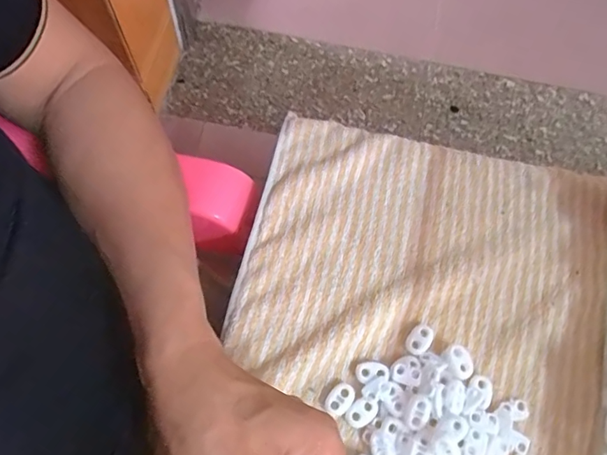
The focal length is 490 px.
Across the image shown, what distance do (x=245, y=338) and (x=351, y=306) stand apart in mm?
77

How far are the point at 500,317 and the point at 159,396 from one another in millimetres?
235

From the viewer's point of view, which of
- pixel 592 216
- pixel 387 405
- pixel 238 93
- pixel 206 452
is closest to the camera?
pixel 206 452

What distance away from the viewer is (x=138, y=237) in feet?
0.935

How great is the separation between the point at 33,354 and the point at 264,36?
2.947 feet

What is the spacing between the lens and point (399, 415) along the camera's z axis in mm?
316

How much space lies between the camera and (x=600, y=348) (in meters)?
0.338

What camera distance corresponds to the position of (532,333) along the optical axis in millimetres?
344

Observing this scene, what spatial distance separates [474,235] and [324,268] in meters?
0.115

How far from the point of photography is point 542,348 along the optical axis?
341 millimetres

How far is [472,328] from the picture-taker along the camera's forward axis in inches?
13.61

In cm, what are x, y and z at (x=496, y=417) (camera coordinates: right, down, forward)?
(12.4, 12.2, 31.6)

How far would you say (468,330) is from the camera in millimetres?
345

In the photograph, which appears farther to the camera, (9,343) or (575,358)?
(575,358)

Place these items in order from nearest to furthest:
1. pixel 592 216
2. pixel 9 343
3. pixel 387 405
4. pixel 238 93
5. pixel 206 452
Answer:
pixel 206 452, pixel 9 343, pixel 387 405, pixel 592 216, pixel 238 93

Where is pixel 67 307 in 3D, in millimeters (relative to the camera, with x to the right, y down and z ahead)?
(-141, 48, 295)

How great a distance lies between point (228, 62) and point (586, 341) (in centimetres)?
86.3

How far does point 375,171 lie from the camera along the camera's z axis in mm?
387

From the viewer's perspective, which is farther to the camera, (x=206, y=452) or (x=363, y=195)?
(x=363, y=195)

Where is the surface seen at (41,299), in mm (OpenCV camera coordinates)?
(-151, 42, 284)

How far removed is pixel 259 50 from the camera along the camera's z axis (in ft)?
3.381

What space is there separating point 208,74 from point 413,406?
33.48 inches
